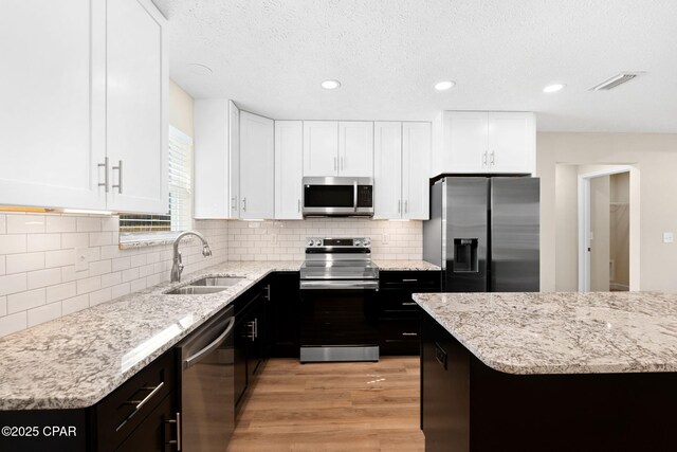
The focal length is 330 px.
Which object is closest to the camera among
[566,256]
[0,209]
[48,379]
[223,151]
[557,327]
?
[48,379]

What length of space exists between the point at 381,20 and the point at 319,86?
906mm

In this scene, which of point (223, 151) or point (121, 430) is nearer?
point (121, 430)

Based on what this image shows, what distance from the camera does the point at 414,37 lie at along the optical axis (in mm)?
1930

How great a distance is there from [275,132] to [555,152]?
3.26 metres

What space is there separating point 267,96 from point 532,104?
2.36 m

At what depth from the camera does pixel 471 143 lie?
3.19m

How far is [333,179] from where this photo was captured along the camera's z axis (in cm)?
339

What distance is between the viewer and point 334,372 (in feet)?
9.55

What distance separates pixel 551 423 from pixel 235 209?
266cm

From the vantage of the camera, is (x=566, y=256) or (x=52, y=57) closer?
(x=52, y=57)

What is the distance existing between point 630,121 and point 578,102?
111cm

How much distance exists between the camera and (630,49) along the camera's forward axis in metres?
2.04

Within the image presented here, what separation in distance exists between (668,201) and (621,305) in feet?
12.1

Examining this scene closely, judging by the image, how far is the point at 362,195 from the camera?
11.1 ft

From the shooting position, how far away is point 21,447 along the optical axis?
0.80 metres

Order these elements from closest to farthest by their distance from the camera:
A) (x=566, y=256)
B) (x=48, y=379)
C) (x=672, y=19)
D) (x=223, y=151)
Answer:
1. (x=48, y=379)
2. (x=672, y=19)
3. (x=223, y=151)
4. (x=566, y=256)

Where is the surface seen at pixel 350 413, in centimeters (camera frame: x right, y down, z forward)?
(8, 131, 230)

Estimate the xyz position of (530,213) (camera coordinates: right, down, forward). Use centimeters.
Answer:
(174, -11, 299)

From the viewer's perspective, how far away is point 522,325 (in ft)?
4.07

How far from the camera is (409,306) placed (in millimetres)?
3158

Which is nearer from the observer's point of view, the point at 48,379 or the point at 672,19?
the point at 48,379

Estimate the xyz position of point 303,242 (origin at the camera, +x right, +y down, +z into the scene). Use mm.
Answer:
(-401, 192, 3742)
